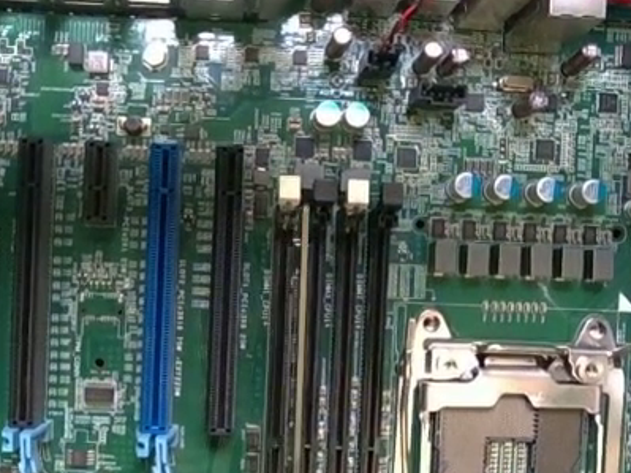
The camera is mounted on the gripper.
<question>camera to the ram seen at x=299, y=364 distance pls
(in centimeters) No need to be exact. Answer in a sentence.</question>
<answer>The ram seen at x=299, y=364 appears at a camera distance of 20 cm.</answer>
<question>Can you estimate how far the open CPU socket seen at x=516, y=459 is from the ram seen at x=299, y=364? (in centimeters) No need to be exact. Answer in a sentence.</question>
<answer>A string stretched from the ram seen at x=299, y=364 to the open CPU socket seen at x=516, y=459 would measure 8 cm.</answer>
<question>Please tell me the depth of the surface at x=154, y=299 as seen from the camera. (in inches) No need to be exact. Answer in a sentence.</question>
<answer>In camera coordinates, the surface at x=154, y=299 has a depth of 7 in.</answer>
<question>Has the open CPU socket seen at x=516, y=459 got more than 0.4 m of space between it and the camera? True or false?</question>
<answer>false</answer>
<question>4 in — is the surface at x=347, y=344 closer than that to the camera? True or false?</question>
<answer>false</answer>
